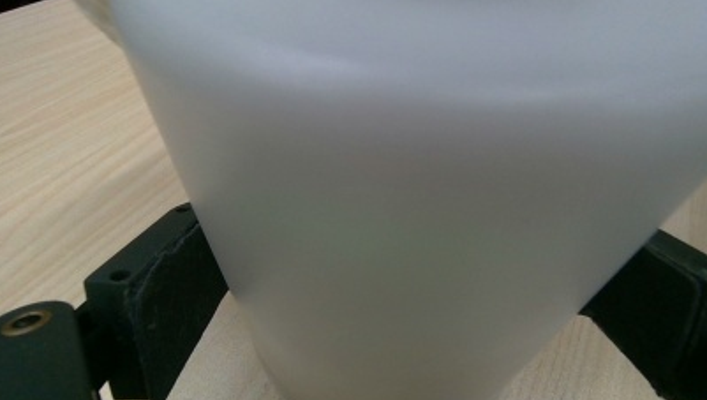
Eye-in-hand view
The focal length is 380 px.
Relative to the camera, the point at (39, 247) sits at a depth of 16 centimeters.
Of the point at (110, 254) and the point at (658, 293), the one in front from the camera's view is the point at (658, 293).
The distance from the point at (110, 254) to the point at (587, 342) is 19 centimeters.
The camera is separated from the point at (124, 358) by 7 centimeters.
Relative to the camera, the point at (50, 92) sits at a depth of 24 centimeters.
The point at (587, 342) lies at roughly 14 centimeters from the camera.
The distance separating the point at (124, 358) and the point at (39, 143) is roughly 20 centimeters.
